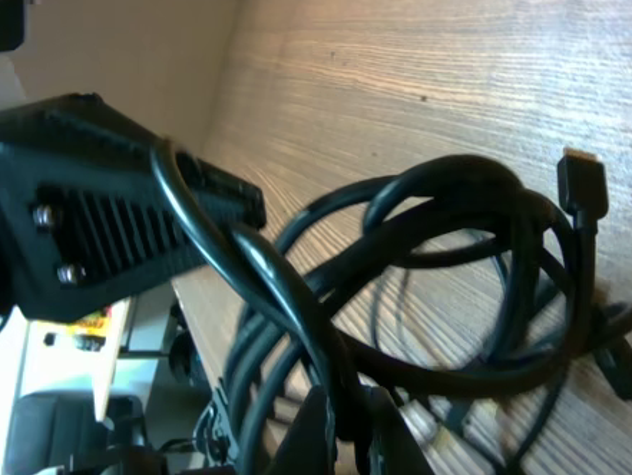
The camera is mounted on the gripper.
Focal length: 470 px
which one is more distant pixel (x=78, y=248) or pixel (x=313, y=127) pixel (x=313, y=127)
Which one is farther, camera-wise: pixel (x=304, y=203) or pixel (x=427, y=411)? pixel (x=304, y=203)
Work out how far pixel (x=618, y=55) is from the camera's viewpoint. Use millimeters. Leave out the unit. 206
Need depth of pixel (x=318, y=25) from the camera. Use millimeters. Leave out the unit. 493
